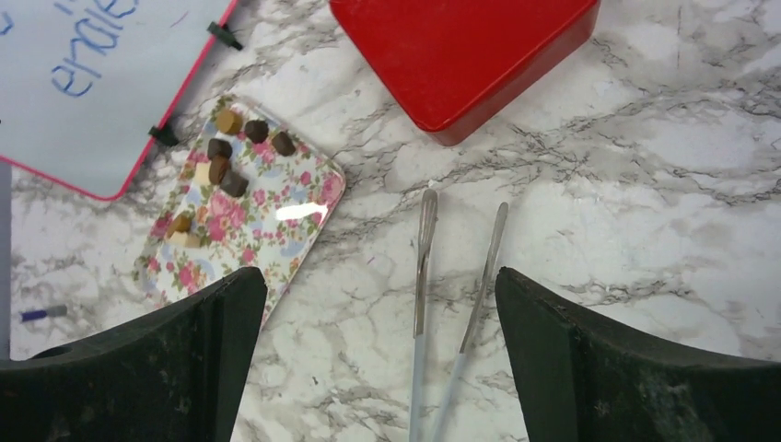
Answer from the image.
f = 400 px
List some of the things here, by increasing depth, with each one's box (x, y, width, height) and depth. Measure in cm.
1. red box: [330, 0, 270, 145]; 34.2 cm
2. brown candy cube: [272, 132, 24, 25]; 44.9 cm
3. whiteboard: [0, 0, 236, 199]; 46.8 cm
4. floral tray: [134, 96, 211, 227]; 46.9 cm
5. brown candy cube: [244, 120, 25, 24]; 47.0 cm
6. brown candy cube: [220, 170, 29, 28]; 47.3 cm
7. brown candy cube: [209, 156, 21, 29]; 47.9 cm
8. brown candy cube: [216, 108, 26, 27]; 48.0 cm
9. brown candy cube: [207, 138, 26, 22]; 48.8 cm
10. brown candy cube: [166, 214, 26, 24]; 50.6 cm
11. purple marker: [20, 305, 47, 17]; 60.9 cm

